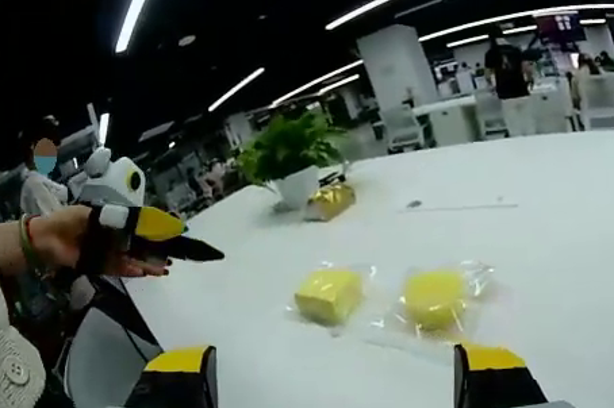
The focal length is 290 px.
Select the object that is smaller in real life: the yellow silicone block at (327, 295) or the green plant at (292, 146).
yellow silicone block
The yellow silicone block at (327, 295) is fixed in place. Closer to the camera or farther from it: which way does the green plant at (292, 146) have to go to reach it?
closer
to bring the yellow silicone block at (327, 295) to the white pot at (298, 187), closer to camera or farther from camera?
farther
Looking at the picture, is the white pot at (298, 187) down or up from the yellow silicone block at (327, 295)? Just say which.
up
If the yellow silicone block at (327, 295) is your reference, is the green plant at (292, 146) up or down in this image?
up
